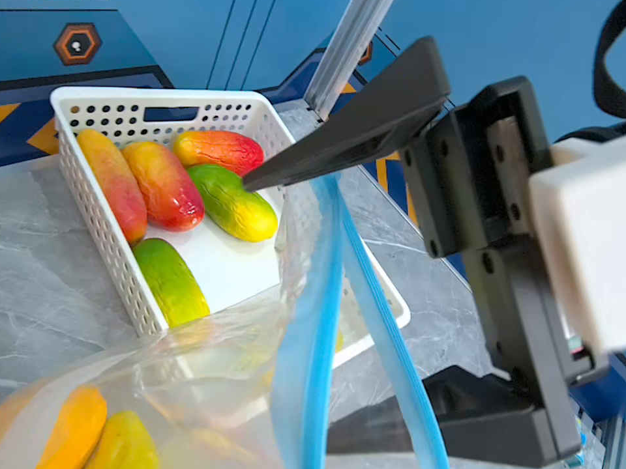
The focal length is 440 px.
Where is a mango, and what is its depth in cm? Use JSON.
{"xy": [173, 200], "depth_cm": 46.2}
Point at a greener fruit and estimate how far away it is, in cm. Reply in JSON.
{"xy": [168, 275], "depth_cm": 40.5}
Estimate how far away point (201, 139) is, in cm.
52.6
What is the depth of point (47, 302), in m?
0.39
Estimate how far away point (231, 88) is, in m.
0.65
